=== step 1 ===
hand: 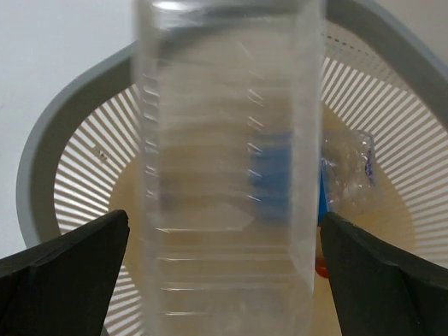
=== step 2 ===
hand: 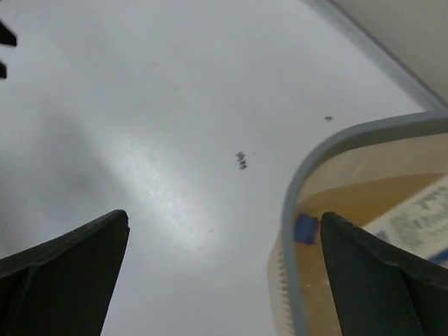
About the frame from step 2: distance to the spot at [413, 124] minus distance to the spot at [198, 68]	-37.7 cm
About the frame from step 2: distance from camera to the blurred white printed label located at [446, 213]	21.8 cm
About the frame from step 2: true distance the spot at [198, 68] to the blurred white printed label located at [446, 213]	47.6 cm
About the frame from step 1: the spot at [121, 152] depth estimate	25.6 cm
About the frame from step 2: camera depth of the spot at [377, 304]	8.7 cm
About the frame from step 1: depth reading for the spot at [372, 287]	9.1 cm
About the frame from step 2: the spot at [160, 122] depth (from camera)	56.2 cm
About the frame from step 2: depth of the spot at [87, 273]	11.0 cm
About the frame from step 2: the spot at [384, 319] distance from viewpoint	8.3 cm
